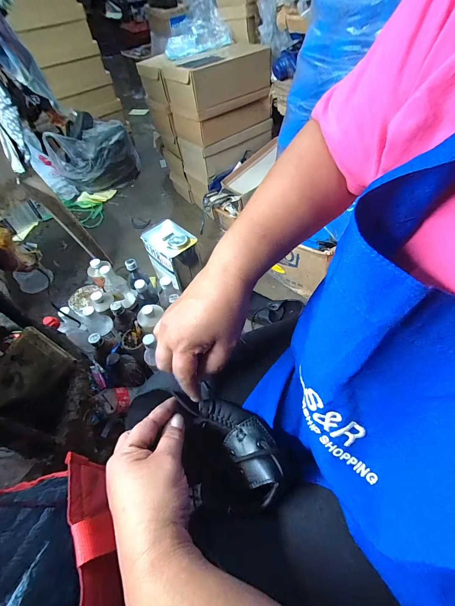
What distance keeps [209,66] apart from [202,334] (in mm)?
923

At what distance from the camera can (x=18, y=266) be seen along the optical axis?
39.1 centimetres

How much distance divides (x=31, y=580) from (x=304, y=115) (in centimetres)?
103.7

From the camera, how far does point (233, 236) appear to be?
0.271m

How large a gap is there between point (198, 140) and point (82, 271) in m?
0.639

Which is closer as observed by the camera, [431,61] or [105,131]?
[431,61]

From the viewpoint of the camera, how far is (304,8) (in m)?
0.737

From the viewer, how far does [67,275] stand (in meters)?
1.048

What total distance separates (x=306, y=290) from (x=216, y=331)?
69.1 cm

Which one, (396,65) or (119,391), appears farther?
(119,391)

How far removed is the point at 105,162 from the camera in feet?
4.283

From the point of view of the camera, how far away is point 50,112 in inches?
28.74

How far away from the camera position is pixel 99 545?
247 mm

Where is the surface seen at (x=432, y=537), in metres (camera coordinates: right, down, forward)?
(0.097, 0.110, 0.130)

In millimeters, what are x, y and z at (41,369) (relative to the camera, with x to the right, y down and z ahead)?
(-311, 111, 460)

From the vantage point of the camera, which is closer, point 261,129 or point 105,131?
point 261,129

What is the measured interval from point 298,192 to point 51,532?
589 millimetres

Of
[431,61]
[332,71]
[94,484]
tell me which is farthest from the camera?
[332,71]

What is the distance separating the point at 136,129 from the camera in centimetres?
179.7

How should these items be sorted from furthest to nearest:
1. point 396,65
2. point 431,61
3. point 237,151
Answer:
point 237,151 > point 396,65 > point 431,61

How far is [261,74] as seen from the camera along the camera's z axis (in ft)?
3.135

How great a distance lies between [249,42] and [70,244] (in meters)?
0.989

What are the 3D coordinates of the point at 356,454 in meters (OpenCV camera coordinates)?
(0.075, 0.088, 0.159)
